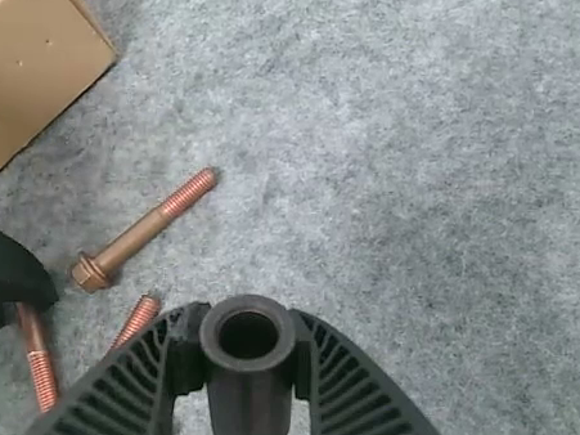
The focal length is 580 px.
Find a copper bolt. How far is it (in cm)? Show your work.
Location: (91, 273)
Opposite edges: (77, 281), (207, 192)
Size in the image = √((207 - 77)² + (281 - 192)²) = 158 px
Real size ≈ 6.7 cm
Distance = focal length × real size / size in the image = 580 × 6.7 / 158 = 24.6 cm
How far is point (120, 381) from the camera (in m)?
0.10
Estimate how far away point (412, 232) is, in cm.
23.2
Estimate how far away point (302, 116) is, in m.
0.27
